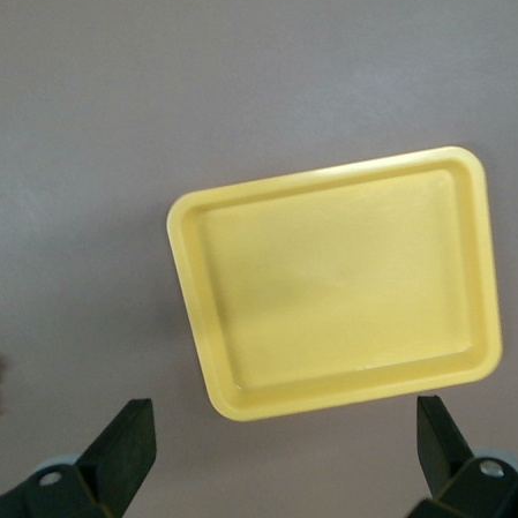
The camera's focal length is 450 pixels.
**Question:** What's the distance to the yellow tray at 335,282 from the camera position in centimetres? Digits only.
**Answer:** 50.5

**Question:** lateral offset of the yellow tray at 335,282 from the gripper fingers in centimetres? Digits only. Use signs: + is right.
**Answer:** +3.6

